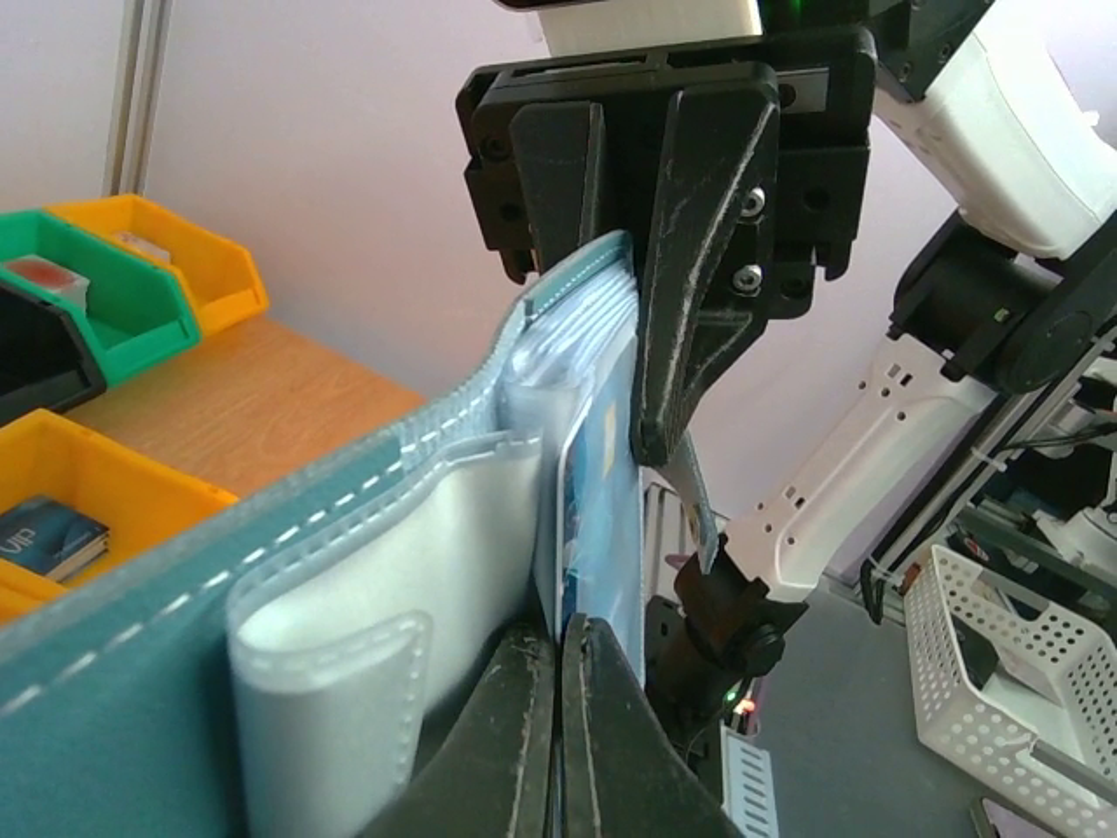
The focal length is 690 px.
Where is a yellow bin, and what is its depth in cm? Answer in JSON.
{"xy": [215, 269], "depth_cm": 73.8}
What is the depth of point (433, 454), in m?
0.081
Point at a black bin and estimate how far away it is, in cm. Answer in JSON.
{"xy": [47, 367], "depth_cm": 53.4}
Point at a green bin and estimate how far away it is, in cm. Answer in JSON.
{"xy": [137, 322], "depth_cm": 64.6}
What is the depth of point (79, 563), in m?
0.432
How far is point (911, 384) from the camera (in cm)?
41.9
